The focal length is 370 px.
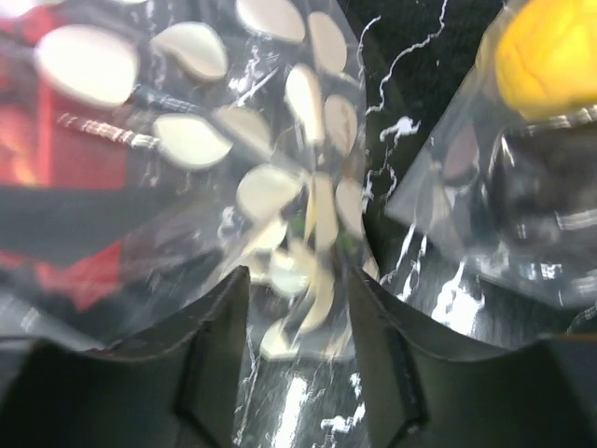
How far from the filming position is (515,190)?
0.415 feet

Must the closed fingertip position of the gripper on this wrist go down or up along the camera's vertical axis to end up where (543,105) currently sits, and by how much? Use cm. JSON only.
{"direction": "up", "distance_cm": 6.5}

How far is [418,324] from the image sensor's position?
8.9 centimetres

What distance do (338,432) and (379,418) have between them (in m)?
0.20

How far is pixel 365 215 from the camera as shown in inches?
9.07

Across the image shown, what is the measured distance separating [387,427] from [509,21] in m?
0.15

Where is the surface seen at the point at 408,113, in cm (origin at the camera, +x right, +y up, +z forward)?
(6.1, 6.6, 20.8)

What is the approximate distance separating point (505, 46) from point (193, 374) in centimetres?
15.9

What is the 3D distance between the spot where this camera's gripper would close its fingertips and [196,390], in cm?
7.7

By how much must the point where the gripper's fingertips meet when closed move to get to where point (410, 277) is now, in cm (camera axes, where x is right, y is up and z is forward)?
(6.8, -1.1, 7.3)

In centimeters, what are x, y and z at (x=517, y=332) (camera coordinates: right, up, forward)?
(11.7, -5.7, 19.8)

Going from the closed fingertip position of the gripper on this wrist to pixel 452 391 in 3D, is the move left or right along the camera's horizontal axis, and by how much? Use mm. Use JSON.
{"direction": "right", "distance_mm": 23}

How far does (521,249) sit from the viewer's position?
0.13 meters

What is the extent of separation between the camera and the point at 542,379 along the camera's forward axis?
0.117 feet

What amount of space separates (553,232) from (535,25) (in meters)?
0.07

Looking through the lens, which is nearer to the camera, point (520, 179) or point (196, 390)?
point (196, 390)

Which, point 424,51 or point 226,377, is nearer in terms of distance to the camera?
point 226,377

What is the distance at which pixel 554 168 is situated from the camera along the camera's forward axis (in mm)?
120

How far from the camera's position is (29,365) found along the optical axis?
0.114 feet

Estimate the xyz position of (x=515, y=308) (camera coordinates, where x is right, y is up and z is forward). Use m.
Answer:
(0.116, -0.044, 0.196)

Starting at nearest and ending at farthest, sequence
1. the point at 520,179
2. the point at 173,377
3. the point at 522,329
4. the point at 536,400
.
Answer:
1. the point at 536,400
2. the point at 173,377
3. the point at 520,179
4. the point at 522,329

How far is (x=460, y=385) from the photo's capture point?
48mm

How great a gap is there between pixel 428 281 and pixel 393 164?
73mm

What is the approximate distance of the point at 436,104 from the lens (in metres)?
0.20

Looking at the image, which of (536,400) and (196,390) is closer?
(536,400)

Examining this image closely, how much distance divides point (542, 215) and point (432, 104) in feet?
0.33

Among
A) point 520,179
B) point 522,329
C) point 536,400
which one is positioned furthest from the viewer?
point 522,329
